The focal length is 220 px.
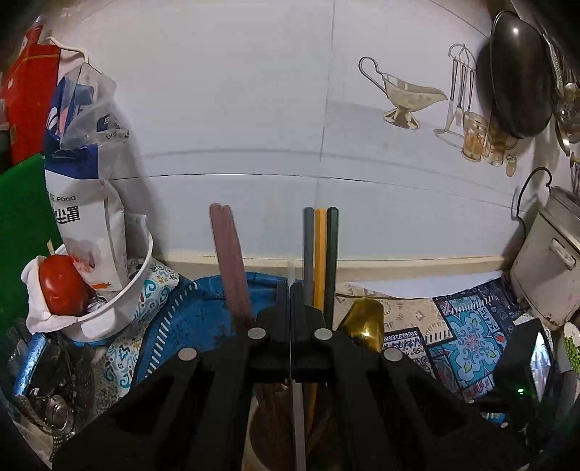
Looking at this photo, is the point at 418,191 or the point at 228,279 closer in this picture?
the point at 228,279

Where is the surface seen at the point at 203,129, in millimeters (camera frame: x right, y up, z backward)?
(-101, 122, -226)

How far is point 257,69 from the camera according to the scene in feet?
0.634

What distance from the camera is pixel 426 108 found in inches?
8.48

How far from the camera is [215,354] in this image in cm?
6.5

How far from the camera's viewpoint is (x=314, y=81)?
0.668 feet

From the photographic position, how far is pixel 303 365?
0.067 meters

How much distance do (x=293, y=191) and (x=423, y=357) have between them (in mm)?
289

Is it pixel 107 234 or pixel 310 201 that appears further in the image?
pixel 310 201

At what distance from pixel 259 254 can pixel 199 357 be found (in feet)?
0.861

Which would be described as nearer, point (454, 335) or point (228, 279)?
point (228, 279)

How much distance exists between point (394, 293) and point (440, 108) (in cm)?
28.7

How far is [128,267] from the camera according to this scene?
0.211 m

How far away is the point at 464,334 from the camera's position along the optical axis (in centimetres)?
25.0

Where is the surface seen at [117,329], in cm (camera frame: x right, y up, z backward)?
(-17.6, -9.8, -15.9)

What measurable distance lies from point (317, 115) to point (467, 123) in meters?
0.231

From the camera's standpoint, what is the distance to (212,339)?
24.8cm

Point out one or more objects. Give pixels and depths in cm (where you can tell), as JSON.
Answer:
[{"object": "white cup", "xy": [261, 435]}, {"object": "dark wok", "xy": [518, 73]}, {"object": "thin white utensil", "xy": [298, 417]}, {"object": "red tomato", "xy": [60, 290]}, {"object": "gold spoon", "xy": [364, 322], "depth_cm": 12.8}, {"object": "white bowl", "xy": [120, 301], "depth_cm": 16.5}]
